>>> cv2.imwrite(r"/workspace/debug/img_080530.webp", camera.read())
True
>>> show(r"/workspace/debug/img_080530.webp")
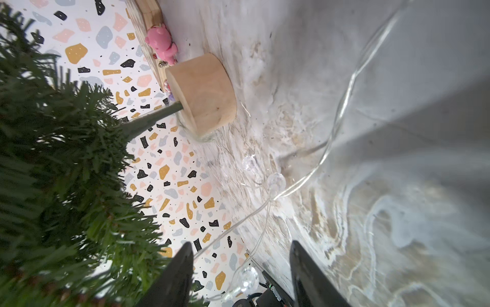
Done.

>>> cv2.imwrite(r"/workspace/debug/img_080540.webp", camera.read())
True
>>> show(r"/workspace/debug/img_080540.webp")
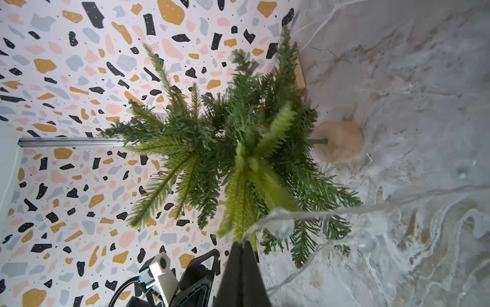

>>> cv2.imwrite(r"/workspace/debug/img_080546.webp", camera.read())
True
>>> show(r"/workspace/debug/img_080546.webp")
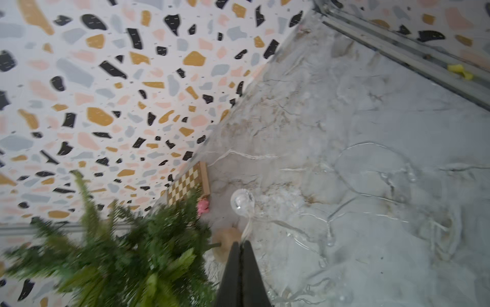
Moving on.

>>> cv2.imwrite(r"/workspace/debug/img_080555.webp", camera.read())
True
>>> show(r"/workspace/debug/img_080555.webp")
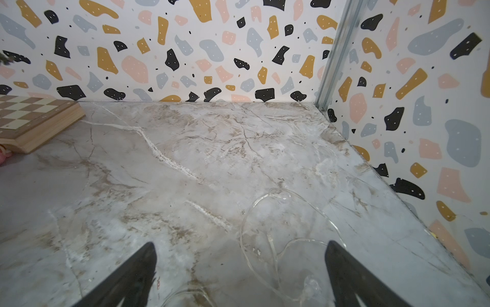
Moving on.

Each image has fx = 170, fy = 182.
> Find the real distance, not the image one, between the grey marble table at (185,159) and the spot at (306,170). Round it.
0.20 m.
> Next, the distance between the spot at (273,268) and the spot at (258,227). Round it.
0.04 m.
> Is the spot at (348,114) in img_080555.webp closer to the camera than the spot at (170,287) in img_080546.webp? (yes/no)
No.
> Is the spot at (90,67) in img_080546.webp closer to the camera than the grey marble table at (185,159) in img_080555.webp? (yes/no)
No.
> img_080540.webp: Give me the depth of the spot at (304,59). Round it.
0.45 m.
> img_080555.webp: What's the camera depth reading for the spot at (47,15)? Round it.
0.35 m.
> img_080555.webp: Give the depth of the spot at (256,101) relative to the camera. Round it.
0.50 m.
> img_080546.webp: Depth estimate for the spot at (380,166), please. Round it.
0.30 m.
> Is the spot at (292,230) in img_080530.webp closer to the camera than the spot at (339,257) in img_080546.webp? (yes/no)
Yes.
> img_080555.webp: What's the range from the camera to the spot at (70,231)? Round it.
0.19 m.
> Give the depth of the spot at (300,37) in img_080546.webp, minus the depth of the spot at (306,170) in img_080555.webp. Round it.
0.21 m.
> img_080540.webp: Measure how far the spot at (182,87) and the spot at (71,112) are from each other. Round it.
0.44 m.
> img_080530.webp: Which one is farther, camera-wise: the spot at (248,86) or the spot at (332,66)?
The spot at (248,86).
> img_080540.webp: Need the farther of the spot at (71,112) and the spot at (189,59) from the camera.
The spot at (71,112).
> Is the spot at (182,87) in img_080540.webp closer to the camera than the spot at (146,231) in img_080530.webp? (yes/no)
No.
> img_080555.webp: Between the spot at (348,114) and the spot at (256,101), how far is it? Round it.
0.24 m.
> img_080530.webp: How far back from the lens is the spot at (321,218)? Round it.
0.14 m.
